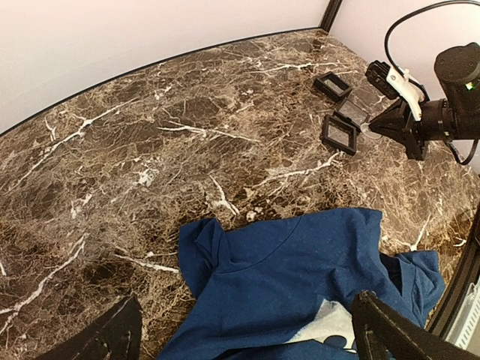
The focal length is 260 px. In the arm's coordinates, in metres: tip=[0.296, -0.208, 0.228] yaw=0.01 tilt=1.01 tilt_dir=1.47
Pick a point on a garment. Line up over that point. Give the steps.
Garment: pixel (275, 285)
Where the gripper would land: (211, 324)
Gap right in the picture ≈ 0.071 m
Gap up in the picture ≈ 0.044 m
Picture right, in the arm's axes = (cos(yaw), sin(yaw)) = (cos(0.01), sin(0.01)) = (1.000, 0.010)
Picture up, in the arm's axes = (-sin(yaw), cos(yaw)) = (-0.010, 1.000)
Move = gap right * picture right + gap up * picture up = 0.071 * (1.000, 0.010) + 0.044 * (-0.010, 1.000) = (0.071, 0.045) m
New position = tip + move = (0.296, -0.208) + (0.071, 0.045) = (0.367, -0.163) m
Length of the move = sqrt(0.071^2 + 0.045^2) = 0.084 m
Lined up already (within 0.02 m)? 0.084 >= 0.02, so no
